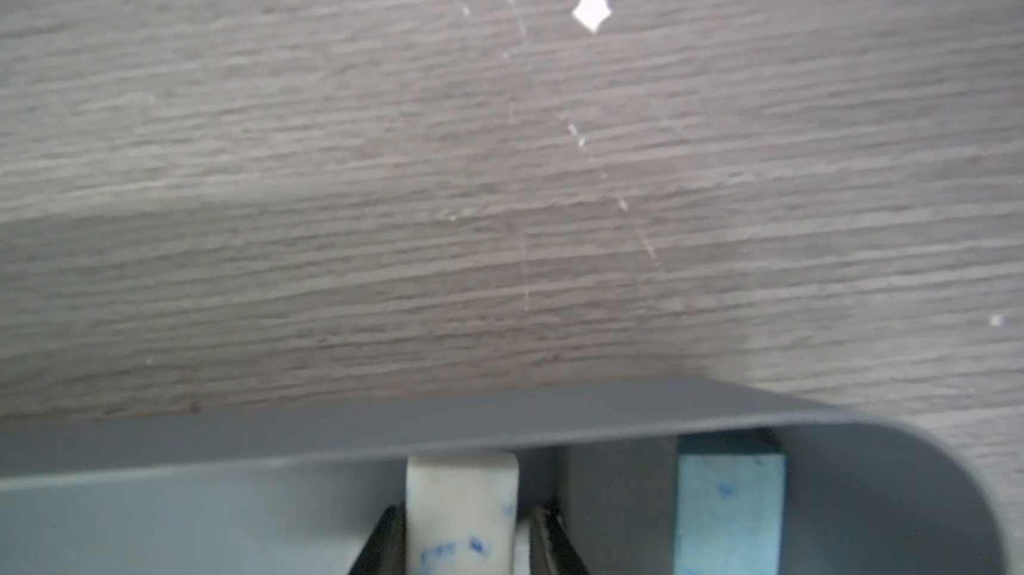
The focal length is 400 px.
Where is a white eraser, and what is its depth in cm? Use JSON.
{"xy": [458, 490], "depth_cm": 8.1}
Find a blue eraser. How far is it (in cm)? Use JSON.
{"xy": [732, 465], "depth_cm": 8.5}
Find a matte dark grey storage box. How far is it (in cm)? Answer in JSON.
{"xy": [168, 532], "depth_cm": 10.2}
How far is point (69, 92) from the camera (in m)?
0.09
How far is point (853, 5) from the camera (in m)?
0.09
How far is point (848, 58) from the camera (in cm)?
9.0
